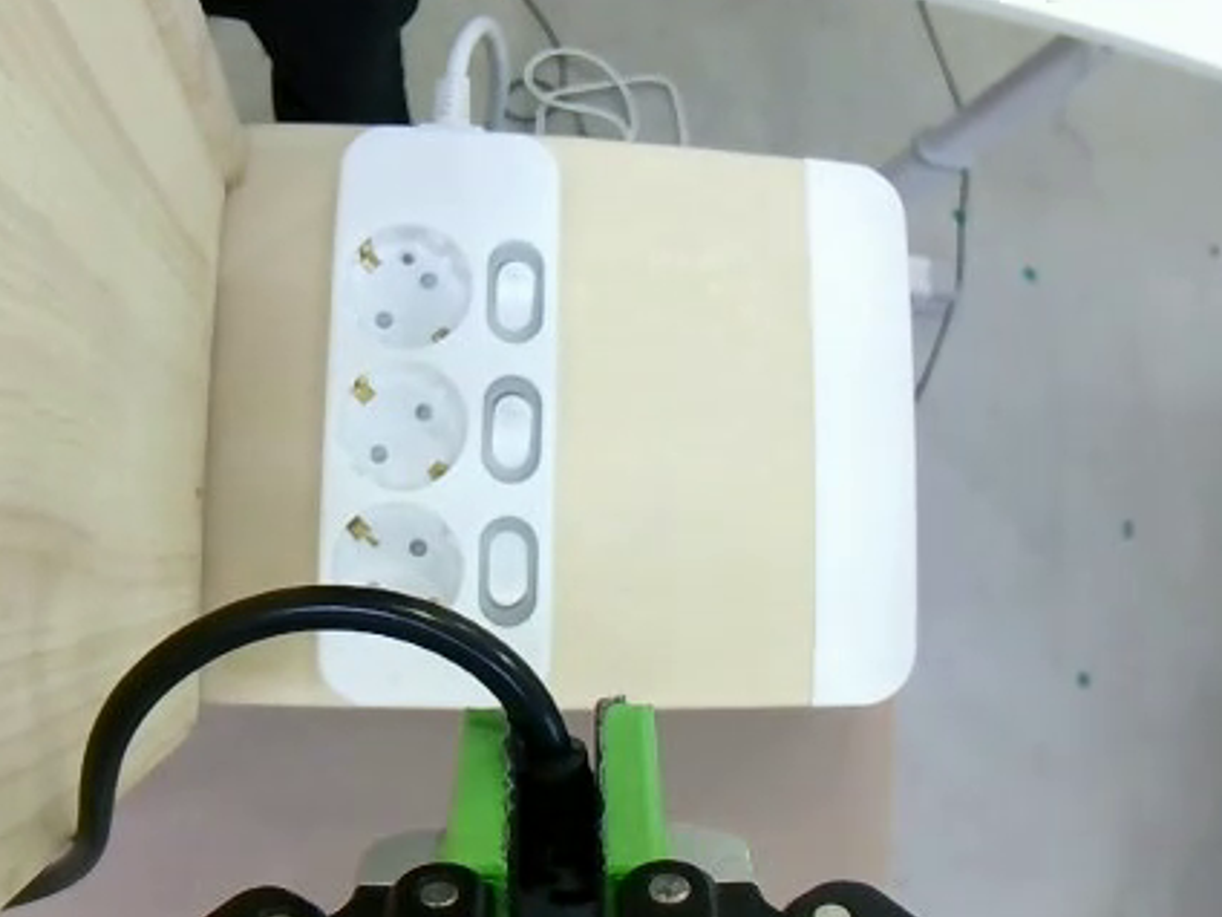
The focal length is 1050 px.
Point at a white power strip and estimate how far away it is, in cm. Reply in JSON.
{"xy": [439, 436], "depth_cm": 30.8}
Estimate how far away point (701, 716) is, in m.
0.403
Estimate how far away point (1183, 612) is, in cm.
145.0
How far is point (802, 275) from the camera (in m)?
0.368
